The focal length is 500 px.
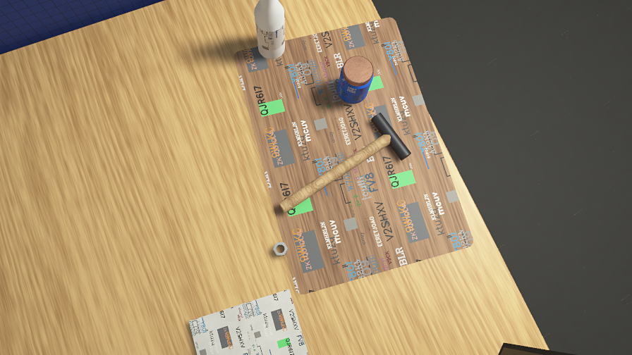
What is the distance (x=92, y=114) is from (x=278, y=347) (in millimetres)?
625

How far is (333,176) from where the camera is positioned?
40.61 inches

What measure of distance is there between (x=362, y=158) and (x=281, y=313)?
1.161 feet

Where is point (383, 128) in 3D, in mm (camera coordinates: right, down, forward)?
(144, -105, 1063)

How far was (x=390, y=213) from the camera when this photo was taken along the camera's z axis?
3.420 ft

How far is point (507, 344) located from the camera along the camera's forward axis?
893 mm

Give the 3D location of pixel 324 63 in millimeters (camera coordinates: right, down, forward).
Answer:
(20, -258, 1121)

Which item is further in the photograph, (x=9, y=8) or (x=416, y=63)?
(x=416, y=63)

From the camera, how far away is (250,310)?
0.970 meters

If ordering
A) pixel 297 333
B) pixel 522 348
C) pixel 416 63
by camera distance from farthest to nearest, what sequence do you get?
1. pixel 416 63
2. pixel 297 333
3. pixel 522 348

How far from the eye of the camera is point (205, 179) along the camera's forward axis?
3.419ft

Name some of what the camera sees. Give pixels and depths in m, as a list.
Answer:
- hammer (350, 163): 1.039 m
- jar (355, 79): 1.002 m

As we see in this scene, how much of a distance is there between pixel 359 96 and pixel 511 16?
4.285 feet

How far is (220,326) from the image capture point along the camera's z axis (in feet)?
3.147

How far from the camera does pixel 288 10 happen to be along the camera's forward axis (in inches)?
45.35

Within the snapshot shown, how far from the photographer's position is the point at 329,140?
107.6 centimetres

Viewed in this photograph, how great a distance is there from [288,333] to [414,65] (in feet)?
4.337

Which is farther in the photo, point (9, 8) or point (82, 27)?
point (82, 27)
